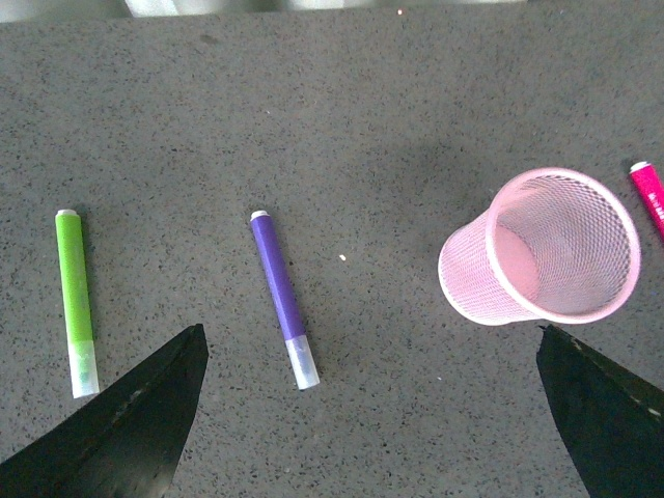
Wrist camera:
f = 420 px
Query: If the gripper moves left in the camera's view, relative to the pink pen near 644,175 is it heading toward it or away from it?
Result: Away from it
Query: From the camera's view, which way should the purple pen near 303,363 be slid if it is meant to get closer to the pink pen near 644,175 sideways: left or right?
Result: Right
